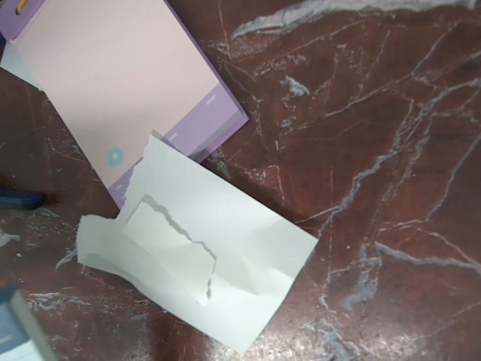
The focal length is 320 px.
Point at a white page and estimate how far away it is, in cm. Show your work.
Pixel: (260, 248)
Edge pixels: (125, 204), (281, 302)
Span in the image = sqrt((281 - 125)^2 + (302 - 204)^2) = 184 px
Physical span: about 10.7 cm
Depth = focal length * physical span / span in the image = 320 * 10.7 / 184 = 18.6 cm
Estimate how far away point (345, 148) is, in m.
0.170
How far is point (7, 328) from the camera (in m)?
0.107
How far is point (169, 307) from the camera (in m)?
0.198
